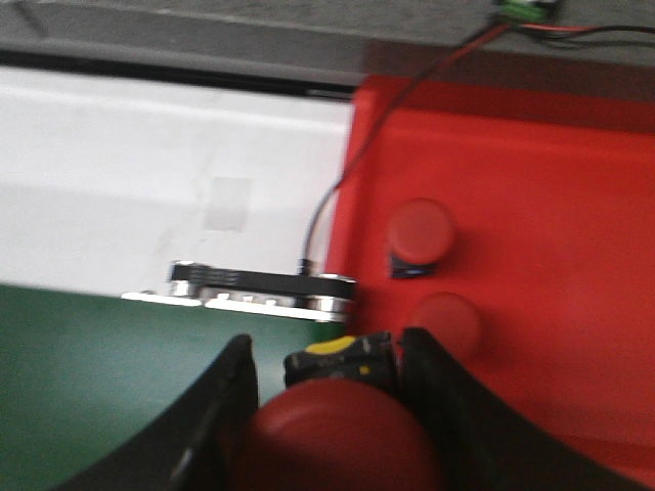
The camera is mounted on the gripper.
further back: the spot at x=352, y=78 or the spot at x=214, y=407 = The spot at x=352, y=78
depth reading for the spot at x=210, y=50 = 12.9 in
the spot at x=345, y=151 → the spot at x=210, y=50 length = 4.3 in
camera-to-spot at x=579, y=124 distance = 14.0 in
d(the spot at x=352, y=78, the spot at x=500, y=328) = 7.9 in
